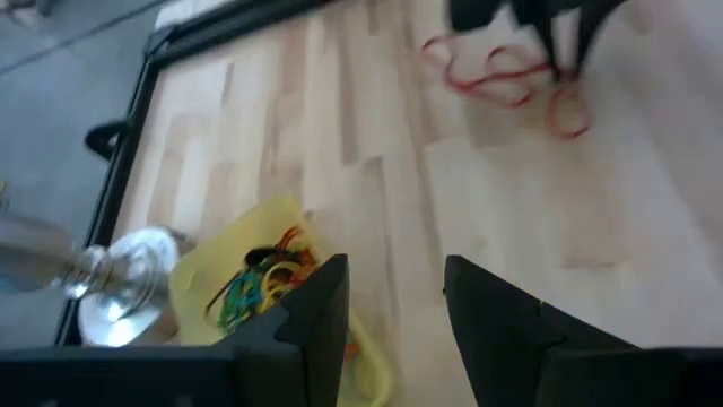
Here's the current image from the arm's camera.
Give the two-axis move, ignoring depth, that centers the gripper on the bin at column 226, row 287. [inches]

Move 5.3 in left and 4.9 in down to align with the bin at column 226, row 287.

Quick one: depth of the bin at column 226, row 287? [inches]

The bin at column 226, row 287 sits about 12.9 in away.

